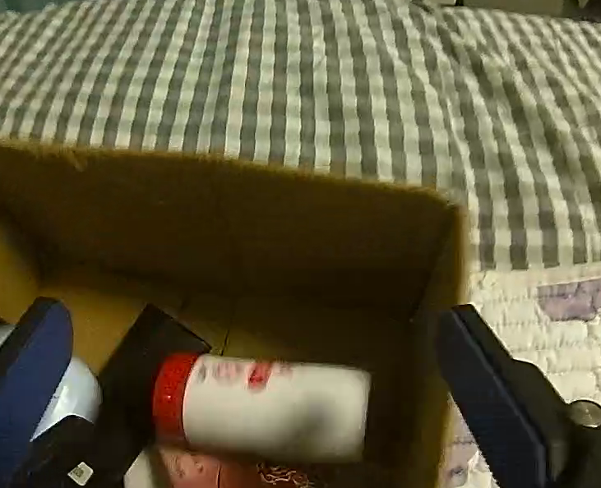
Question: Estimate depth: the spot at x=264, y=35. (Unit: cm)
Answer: Somewhere near 35.5cm.

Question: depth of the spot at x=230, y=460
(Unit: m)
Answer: Looks like 0.185m.

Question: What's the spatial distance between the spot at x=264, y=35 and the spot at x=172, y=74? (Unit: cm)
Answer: I'd say 7.6cm.

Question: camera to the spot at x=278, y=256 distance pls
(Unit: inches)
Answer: I'd say 8.4in.

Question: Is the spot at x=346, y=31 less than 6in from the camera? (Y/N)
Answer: N

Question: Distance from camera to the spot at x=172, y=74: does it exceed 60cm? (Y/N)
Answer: N

